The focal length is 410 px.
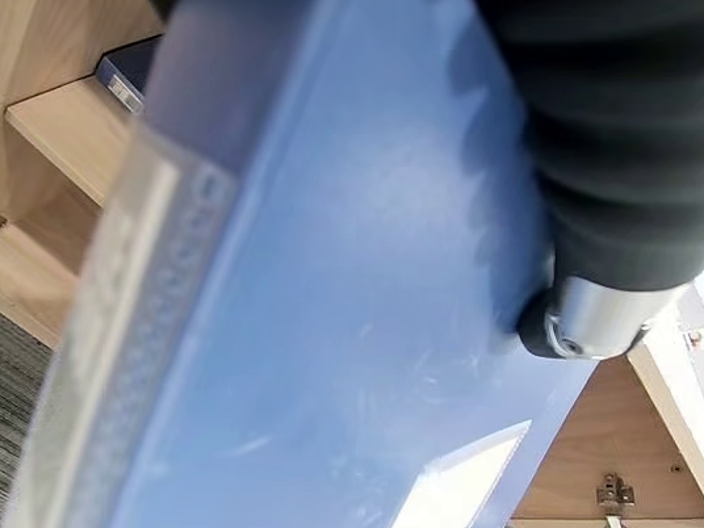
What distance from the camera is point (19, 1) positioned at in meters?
0.256

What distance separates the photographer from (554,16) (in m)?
0.051

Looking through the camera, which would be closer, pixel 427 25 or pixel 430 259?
pixel 427 25

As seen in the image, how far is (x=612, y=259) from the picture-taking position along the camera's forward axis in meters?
0.077

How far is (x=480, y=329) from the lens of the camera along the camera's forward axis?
101mm

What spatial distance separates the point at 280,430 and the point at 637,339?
0.084m

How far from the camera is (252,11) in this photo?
53mm

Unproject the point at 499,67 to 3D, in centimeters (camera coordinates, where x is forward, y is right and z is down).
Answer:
(6.5, 2.2, -2.9)

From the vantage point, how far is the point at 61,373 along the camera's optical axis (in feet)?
0.221

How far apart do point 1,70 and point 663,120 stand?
1.258ft

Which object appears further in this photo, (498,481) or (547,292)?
(498,481)

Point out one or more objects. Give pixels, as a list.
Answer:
- folder [331,360]

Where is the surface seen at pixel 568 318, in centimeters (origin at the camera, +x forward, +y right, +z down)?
(9.5, 5.1, 1.3)

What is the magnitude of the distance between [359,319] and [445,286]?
2.2 centimetres

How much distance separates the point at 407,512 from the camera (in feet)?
0.395

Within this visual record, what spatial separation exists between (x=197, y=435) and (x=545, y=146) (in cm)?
7.4

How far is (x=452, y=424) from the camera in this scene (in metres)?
0.114

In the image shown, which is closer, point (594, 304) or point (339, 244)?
point (339, 244)
